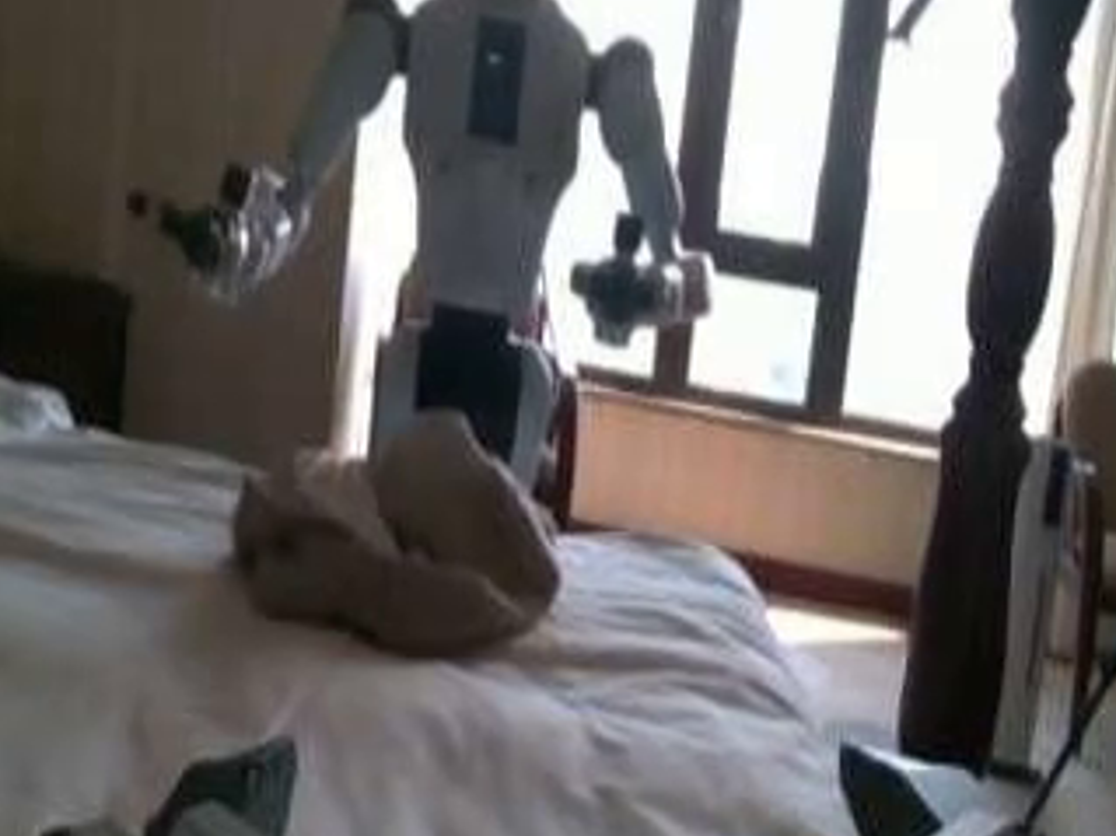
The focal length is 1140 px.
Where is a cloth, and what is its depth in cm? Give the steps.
Position in the image: (369, 533)
Edge pixels: (253, 598), (532, 505)
Apparent size = √((532 − 253)² + (598 − 505)²) = 294 px
True size ≈ 29.9 cm
Distance = focal length × true size / apparent size = 1140 × 29.9 / 294 = 115.9 cm
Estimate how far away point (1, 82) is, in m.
3.43
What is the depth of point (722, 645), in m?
1.17
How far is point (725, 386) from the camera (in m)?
4.60
